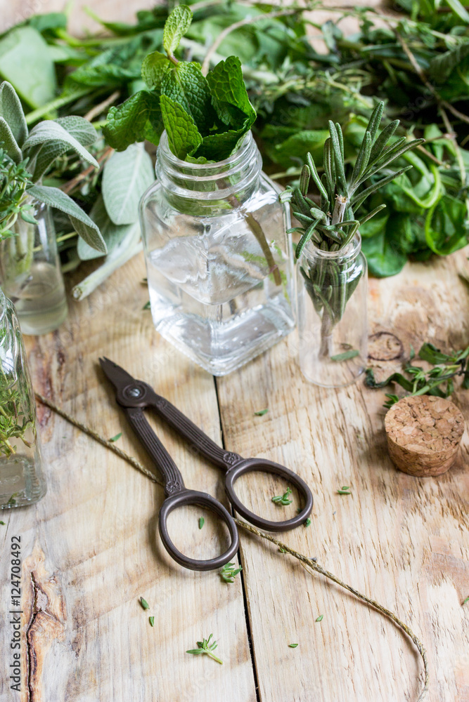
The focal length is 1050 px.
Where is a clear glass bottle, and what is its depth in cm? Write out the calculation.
Location: (216, 257)
Edge pixels: (164, 133), (231, 371)
Size in pixels = √((231 - 164)² + (371 - 133)²) = 247 px
True size ≈ 11.1 cm
Distance from the camera = focal length × true size / size in pixels = 1050 × 11.1 / 247 = 47.2 cm
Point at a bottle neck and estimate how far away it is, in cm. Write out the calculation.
Location: (209, 177)
Edge pixels: (158, 180), (259, 173)
Size in pixels = √((259 - 158)² + (180 - 173)²) = 101 px
True size ≈ 4.3 cm
Distance from the camera = focal length × true size / size in pixels = 1050 × 4.3 / 101 = 44.7 cm
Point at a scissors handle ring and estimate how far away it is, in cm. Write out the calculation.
Location: (277, 471)
Edge pixels: (228, 470), (308, 516)
Size in pixels = √((308 - 228)² + (516 - 470)²) = 92 px
True size ≈ 3.9 cm
Distance from the camera = focal length × true size / size in pixels = 1050 × 3.9 / 92 = 44.5 cm
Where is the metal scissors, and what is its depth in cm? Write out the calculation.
Location: (211, 451)
Edge pixels: (99, 360), (270, 531)
Size in pixels = √((270 - 99)² + (531 - 360)²) = 242 px
True size ≈ 10.4 cm
Distance from the camera = focal length × true size / size in pixels = 1050 × 10.4 / 242 = 45.1 cm
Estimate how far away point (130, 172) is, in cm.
52.0
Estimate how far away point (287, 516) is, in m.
0.44
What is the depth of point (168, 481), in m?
0.45
